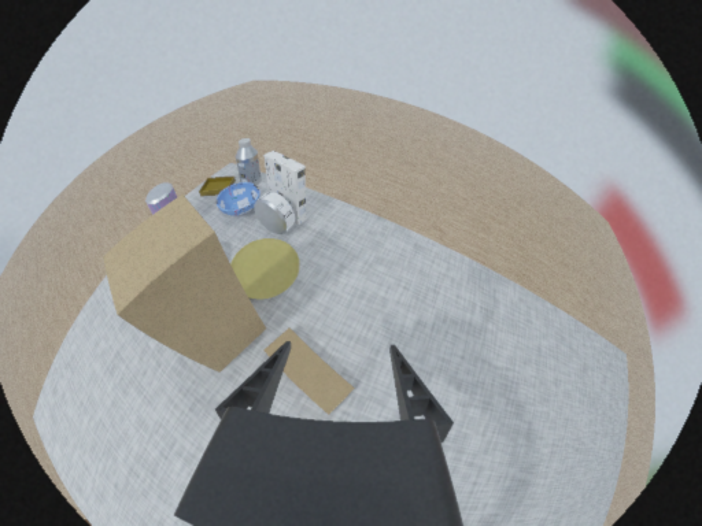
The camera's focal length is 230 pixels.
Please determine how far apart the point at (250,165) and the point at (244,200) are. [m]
0.089
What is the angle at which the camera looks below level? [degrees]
54
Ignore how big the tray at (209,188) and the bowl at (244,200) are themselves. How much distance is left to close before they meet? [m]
0.022
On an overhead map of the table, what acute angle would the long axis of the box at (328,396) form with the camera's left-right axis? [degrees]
41
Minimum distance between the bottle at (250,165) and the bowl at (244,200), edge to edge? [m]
0.026
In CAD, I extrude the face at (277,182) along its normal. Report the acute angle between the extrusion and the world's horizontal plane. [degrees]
0
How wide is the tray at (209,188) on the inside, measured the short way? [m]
0.060
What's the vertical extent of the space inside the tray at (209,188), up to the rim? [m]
0.016
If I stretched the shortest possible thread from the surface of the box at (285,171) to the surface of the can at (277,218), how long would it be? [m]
0.014
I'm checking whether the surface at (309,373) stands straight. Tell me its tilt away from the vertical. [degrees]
90
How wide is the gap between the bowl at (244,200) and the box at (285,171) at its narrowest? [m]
0.023
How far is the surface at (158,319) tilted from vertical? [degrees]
0
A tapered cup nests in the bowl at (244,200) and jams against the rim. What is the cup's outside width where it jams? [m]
0.098
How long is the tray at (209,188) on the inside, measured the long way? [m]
0.084
